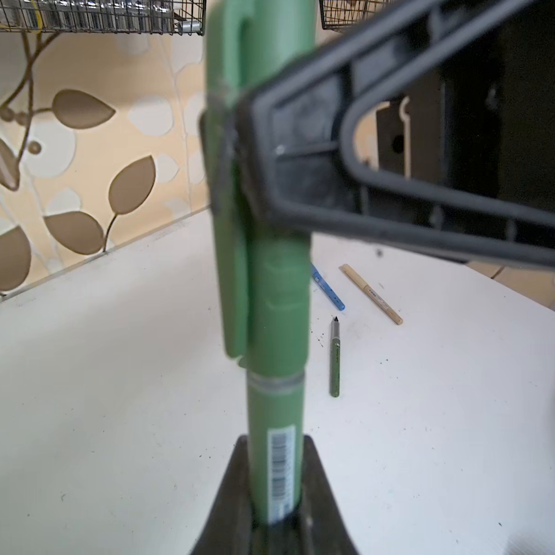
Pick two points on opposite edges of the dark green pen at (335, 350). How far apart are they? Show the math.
Actual size ≈ 11.6 cm
Edge pixels: (334, 397), (336, 317)
Size in the image = sqrt((336 - 334)^2 + (397 - 317)^2) = 80 px
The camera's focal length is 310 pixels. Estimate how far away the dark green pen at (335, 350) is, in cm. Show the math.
Depth = focal length * actual size / size in the image = 310 * 11.6 / 80 = 45.0 cm
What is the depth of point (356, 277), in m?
0.541
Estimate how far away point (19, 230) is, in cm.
47.2
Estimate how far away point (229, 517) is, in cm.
6.4
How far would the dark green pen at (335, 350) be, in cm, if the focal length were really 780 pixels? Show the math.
Depth = focal length * actual size / size in the image = 780 * 11.6 / 80 = 113.1 cm
